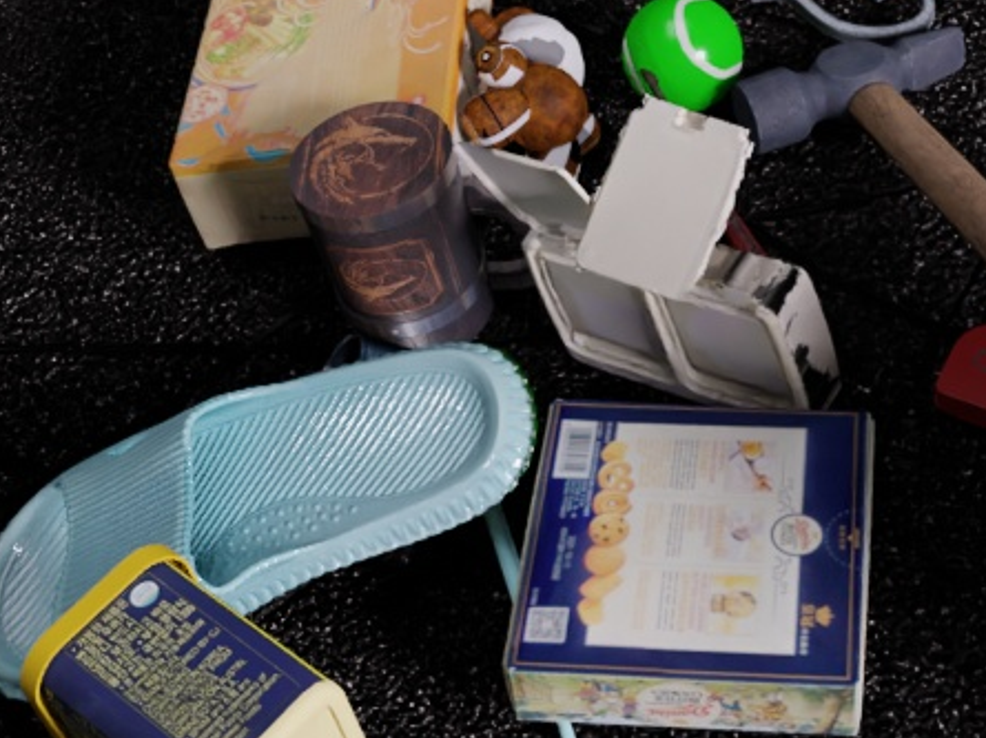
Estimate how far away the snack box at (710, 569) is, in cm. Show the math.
Edge pixels: (511, 595), (867, 595)
True size ≈ 15.1 cm
Size in pixels = 867 − 511 = 356 px
Focal length ≈ 2030 px
Distance from the camera = focal length × true size ÷ size in pixels = 2030 × 15.1 ÷ 356 = 86.1 cm
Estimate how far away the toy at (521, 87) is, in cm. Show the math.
Edge pixels: (529, 9), (530, 157)
True size ≈ 7.9 cm
Size in pixels = √((530 − 529)² + (157 − 9)²) = 148 px
Distance from the camera = focal length × true size ÷ size in pixels = 2030 × 7.9 ÷ 148 = 108.4 cm
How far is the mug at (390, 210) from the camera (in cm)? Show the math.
Edge pixels: (357, 105), (422, 349)
True size ≈ 12.4 cm
Size in pixels = √((422 − 357)² + (349 − 105)²) = 253 px
Distance from the camera = focal length × true size ÷ size in pixels = 2030 × 12.4 ÷ 253 = 99.5 cm
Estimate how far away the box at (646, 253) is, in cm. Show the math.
Edge pixels: (650, 99), (787, 410)
True size ≈ 15.0 cm
Size in pixels = √((787 − 650)² + (410 − 99)²) = 340 px
Distance from the camera = focal length × true size ÷ size in pixels = 2030 × 15.0 ÷ 340 = 89.6 cm
